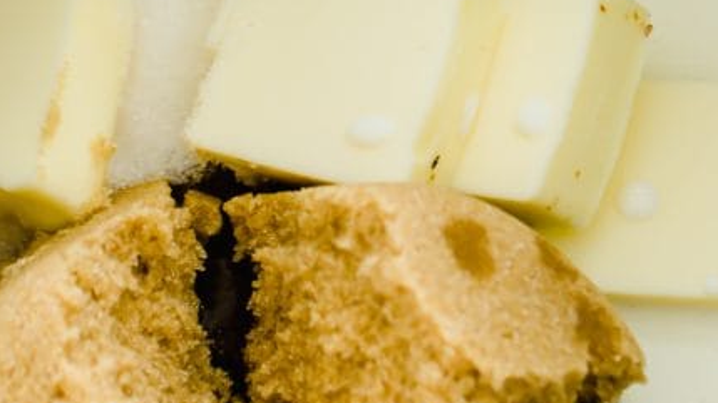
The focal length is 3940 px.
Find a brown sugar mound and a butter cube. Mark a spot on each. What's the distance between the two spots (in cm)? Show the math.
Brown sugar mound: at (415, 353), depth ≈ 53.2 cm
Butter cube: at (343, 66), depth ≈ 56.8 cm
Gap across the image ≈ 3.9 cm
Depth gap = 56.8 - 53.2 = 3.6 cm
Distance = √(gap across the image² + depth gap²) = √(3.9² + 3.6²) = 5.3 cm
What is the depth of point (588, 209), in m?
0.57
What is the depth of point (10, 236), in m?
0.57
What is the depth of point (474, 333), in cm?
53.2
